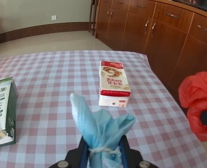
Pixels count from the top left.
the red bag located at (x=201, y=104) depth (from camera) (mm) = 140
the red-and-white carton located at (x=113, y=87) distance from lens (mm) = 224
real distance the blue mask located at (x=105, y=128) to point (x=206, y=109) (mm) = 138
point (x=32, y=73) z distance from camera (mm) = 303
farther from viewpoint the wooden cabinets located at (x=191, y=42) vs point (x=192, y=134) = wooden cabinets located at (x=191, y=42)
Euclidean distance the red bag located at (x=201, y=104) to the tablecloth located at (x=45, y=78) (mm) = 301
